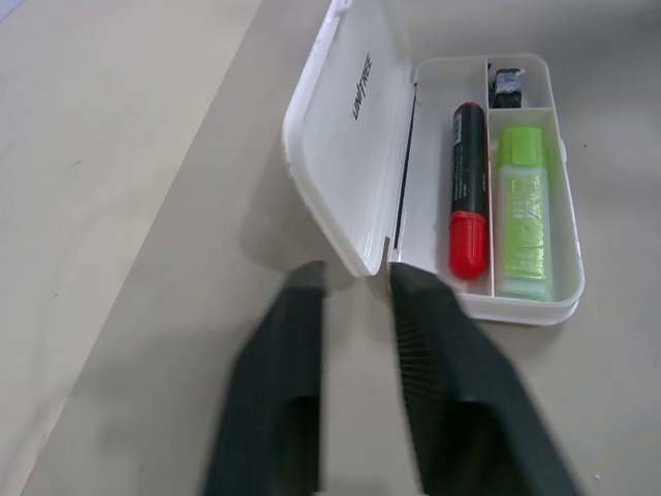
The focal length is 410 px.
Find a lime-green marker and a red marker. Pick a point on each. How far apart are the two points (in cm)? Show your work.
Lime-green marker: at (525, 222), depth ~ 20.2 cm
Red marker: at (467, 195), depth ~ 21.4 cm
Offset in the image plane ~ 2.9 cm
Depth offset = 21.4 - 20.2 = 1.2 cm
Total distance = sqrt(offset in the image plane**2 + depth offset**2) = sqrt(2.9**2 + 1.2**2) = 3.1 cm
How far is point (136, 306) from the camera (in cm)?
25.4
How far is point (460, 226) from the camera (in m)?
0.205
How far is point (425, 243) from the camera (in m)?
0.225
